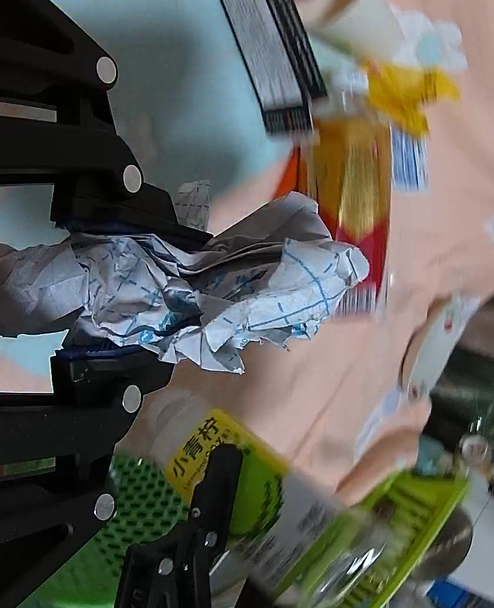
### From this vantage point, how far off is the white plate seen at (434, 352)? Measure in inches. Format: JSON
{"answer_in": 22.4}

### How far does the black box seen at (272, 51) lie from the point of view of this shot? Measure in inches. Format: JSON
{"answer_in": 7.2}

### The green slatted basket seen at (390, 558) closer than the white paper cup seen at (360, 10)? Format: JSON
{"answer": false}

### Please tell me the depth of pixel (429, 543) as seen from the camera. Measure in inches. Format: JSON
{"answer_in": 15.8}

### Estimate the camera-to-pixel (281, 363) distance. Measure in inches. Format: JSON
{"answer_in": 12.5}

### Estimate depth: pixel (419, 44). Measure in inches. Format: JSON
{"answer_in": 11.4}

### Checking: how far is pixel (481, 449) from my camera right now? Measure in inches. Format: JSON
{"answer_in": 21.6}

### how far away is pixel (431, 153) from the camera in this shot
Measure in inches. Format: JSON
{"answer_in": 14.5}

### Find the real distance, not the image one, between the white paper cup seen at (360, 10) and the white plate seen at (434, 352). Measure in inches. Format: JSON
{"answer_in": 21.5}

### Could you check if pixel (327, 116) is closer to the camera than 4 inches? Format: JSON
{"answer": false}

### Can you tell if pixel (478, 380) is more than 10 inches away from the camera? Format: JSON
{"answer": true}

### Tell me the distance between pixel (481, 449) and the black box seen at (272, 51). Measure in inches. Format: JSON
{"answer_in": 28.1}

